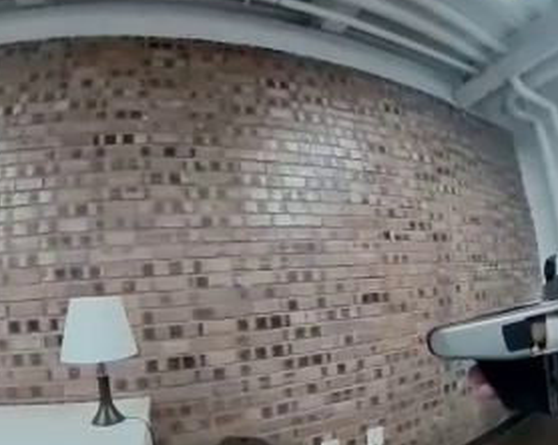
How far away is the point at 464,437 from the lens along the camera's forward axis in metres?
1.426

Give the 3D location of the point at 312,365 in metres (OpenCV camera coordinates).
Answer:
(0.152, 0.598, 1.182)

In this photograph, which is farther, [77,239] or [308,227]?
[308,227]

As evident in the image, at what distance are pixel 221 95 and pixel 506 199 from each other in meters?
2.193

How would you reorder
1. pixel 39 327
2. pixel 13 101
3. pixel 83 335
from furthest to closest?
pixel 13 101 → pixel 39 327 → pixel 83 335

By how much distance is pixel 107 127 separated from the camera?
3.754ft

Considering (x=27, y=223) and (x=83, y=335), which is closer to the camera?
(x=83, y=335)

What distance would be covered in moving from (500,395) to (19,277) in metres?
1.300

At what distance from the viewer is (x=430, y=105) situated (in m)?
2.043

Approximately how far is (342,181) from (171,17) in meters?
1.223

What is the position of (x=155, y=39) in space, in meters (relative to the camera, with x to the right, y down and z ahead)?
(-0.572, -0.932, 1.364)

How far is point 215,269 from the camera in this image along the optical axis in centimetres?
114.4

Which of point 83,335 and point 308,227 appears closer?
point 83,335

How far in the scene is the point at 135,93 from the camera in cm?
123.7

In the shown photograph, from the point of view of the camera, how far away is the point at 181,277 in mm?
1084

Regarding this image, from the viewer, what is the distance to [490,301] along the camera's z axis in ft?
5.830

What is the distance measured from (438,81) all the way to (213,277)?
223.0 centimetres

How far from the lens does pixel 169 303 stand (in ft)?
3.403

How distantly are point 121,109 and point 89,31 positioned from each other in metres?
0.529

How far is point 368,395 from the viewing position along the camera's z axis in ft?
4.088

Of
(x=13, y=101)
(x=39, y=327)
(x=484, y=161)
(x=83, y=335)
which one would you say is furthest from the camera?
(x=484, y=161)

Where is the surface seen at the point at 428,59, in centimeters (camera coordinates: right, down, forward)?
(113.6, -126.9, 218.3)

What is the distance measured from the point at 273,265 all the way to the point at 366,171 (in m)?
0.739
